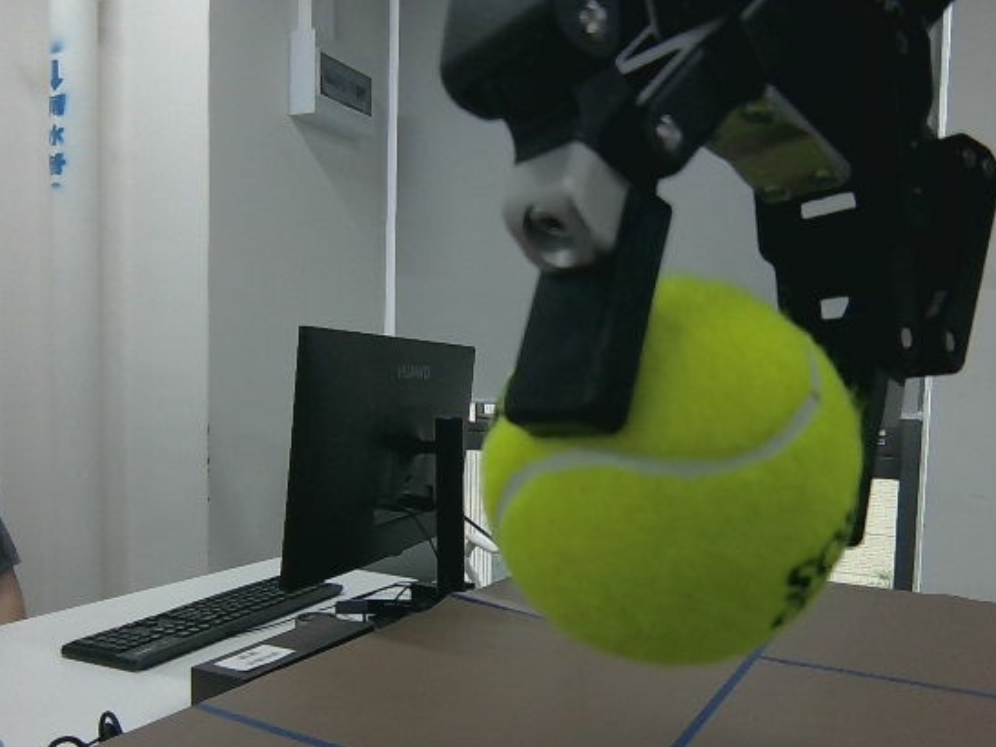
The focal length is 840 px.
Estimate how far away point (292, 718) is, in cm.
71.4
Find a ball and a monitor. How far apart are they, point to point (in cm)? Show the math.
Ball: at (672, 538), depth ≈ 12.2 cm
Monitor: at (376, 470), depth ≈ 114.2 cm
Offset in the image plane ≈ 26.8 cm
Depth offset = 114.2 - 12.2 = 102.0 cm
Total distance = √(offset in the image plane² + depth offset²) = √(26.8² + 102.0²) = 105.5 cm
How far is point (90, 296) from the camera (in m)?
2.25
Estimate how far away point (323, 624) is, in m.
1.09
